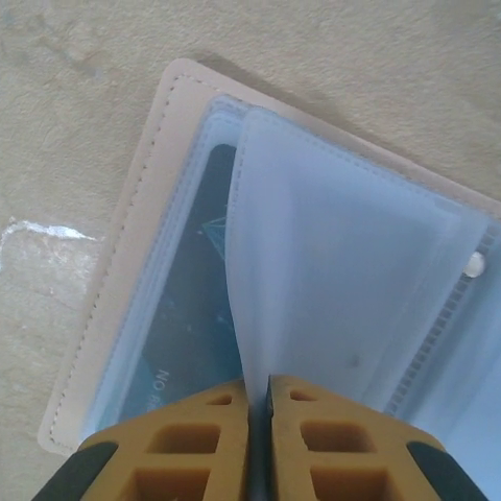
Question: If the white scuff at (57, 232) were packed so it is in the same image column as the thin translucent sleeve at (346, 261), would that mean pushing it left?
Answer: no

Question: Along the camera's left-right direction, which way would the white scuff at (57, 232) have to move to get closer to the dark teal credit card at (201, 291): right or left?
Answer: right

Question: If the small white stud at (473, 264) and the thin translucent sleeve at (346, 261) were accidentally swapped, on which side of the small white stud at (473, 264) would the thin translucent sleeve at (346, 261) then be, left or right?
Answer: right

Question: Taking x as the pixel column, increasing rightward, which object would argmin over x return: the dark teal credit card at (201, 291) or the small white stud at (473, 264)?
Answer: the dark teal credit card

